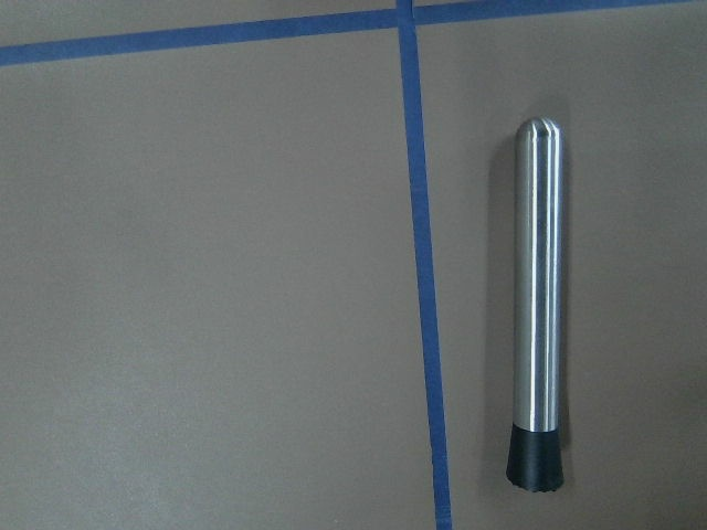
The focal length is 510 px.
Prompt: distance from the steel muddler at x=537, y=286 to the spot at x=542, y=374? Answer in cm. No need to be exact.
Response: 5 centimeters.

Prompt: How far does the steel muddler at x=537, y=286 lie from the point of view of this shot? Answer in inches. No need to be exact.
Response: 11 inches.

